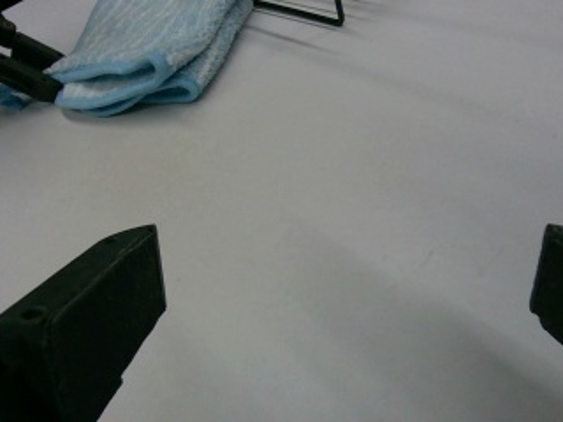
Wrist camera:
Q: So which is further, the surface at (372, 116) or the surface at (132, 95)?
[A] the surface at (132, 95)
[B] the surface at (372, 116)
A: A
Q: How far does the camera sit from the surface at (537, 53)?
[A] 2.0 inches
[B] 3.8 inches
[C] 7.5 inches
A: C
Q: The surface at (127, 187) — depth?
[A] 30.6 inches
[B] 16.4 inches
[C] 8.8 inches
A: C
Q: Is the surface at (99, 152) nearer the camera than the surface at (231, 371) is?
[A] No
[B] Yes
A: A
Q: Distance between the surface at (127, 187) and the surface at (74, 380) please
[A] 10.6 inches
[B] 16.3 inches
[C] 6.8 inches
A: C
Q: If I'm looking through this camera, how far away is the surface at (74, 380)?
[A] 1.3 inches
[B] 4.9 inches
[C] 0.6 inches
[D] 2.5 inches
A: D
